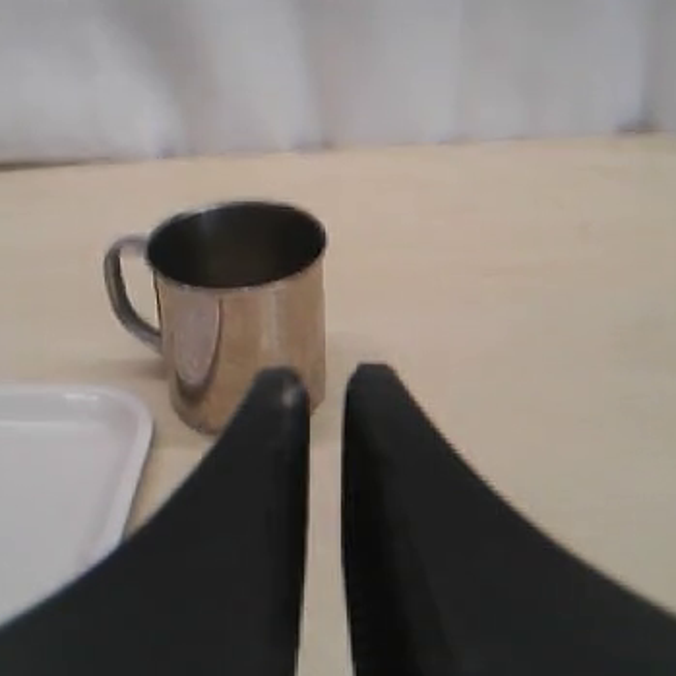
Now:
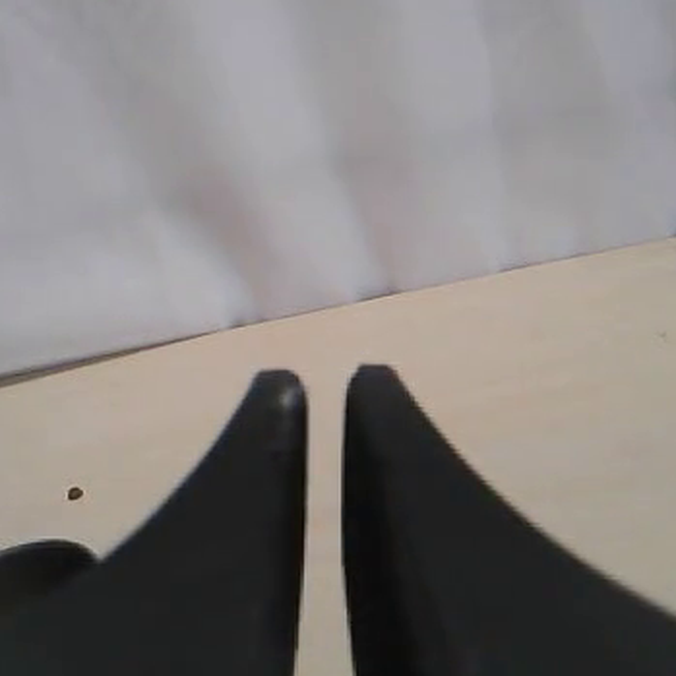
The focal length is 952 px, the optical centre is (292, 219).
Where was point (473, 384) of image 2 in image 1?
[396, 246]
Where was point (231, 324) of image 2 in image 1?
[161, 153]
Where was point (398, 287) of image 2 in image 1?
[335, 142]
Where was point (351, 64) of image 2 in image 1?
out of view
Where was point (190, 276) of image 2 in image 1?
[125, 97]
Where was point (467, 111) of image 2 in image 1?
out of view
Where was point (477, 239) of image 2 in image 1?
[422, 105]
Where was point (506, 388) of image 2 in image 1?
[428, 254]
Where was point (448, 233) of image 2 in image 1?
[395, 95]
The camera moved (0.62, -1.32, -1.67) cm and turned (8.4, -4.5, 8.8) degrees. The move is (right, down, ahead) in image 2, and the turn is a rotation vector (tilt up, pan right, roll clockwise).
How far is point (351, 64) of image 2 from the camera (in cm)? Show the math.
Match in image 1: out of view, so can't triangulate
Depth ≈ 64.5 cm
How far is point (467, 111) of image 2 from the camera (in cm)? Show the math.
Match in image 1: out of view, so can't triangulate
Depth ≈ 66.2 cm
